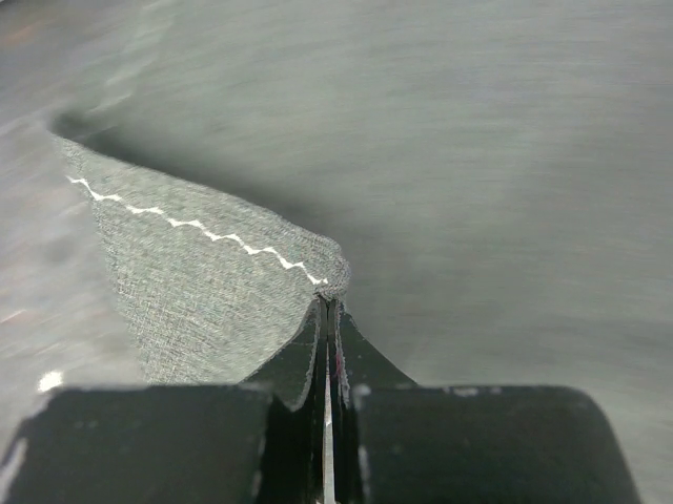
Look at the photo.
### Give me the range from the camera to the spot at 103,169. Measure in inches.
The distance between the lens and the spot at 103,169 is 9.2 inches.

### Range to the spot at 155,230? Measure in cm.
The spot at 155,230 sits 23.1 centimetres from the camera.

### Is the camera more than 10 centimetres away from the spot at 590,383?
Yes

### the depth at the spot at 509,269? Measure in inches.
The spot at 509,269 lies at roughly 8.2 inches from the camera.

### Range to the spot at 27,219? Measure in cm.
The spot at 27,219 is at a depth of 25.3 centimetres.

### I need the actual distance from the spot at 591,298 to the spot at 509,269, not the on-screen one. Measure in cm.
The actual distance between the spot at 591,298 and the spot at 509,269 is close to 4.2 centimetres.

